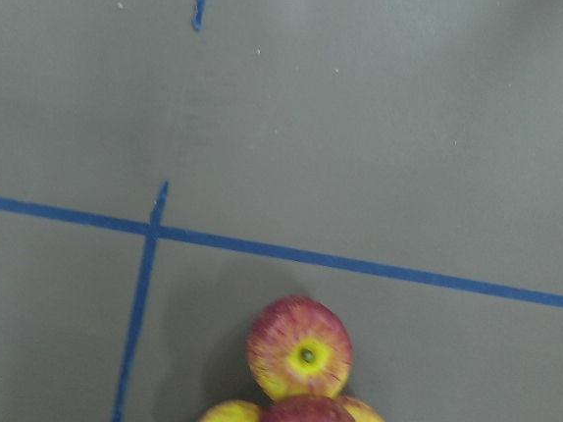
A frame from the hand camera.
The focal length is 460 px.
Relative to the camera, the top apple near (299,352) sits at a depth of 30 cm.
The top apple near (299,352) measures 7 cm across.
